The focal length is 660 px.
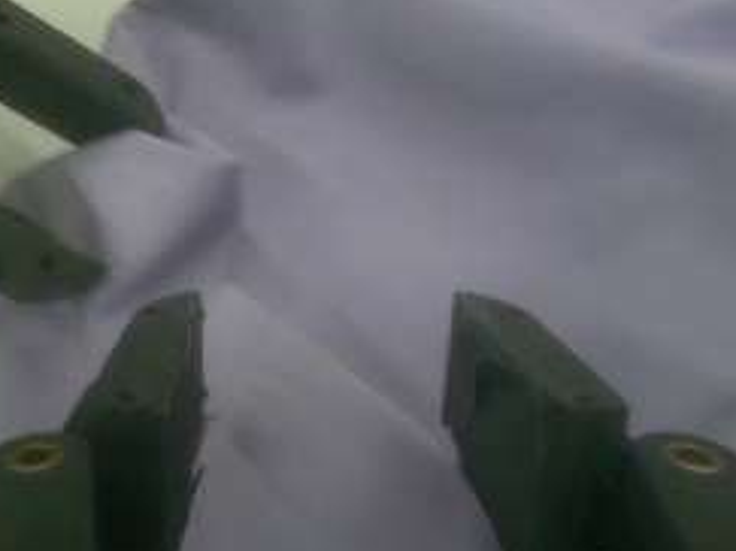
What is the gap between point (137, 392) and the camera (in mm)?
69

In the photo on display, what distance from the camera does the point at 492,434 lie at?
0.276 feet

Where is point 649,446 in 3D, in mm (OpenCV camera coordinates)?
(28, 17, 71)

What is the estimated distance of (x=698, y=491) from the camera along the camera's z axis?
0.07 metres

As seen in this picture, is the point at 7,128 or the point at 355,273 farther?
the point at 7,128

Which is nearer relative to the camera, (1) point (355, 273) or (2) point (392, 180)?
(1) point (355, 273)

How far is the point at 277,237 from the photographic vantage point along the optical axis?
16.0 centimetres

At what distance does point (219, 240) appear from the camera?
0.16 m

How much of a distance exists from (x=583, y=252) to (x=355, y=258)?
4.6cm

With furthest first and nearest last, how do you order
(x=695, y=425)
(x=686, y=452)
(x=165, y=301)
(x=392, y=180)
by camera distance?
(x=392, y=180), (x=695, y=425), (x=165, y=301), (x=686, y=452)

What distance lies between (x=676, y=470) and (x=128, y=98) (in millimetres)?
140

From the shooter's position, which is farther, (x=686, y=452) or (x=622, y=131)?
(x=622, y=131)

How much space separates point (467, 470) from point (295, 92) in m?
0.12

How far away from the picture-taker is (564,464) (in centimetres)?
7.2

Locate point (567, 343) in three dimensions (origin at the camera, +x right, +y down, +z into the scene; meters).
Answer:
(0.036, 0.013, 0.128)

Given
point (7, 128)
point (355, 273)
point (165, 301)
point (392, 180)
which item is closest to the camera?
point (165, 301)

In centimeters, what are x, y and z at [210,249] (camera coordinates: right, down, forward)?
(-3.8, -0.6, 15.4)

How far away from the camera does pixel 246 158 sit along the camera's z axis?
0.17 m

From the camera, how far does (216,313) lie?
0.14m

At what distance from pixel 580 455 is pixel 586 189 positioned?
9.4 cm

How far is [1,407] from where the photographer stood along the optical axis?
148 millimetres

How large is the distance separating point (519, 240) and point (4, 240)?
4.28 inches
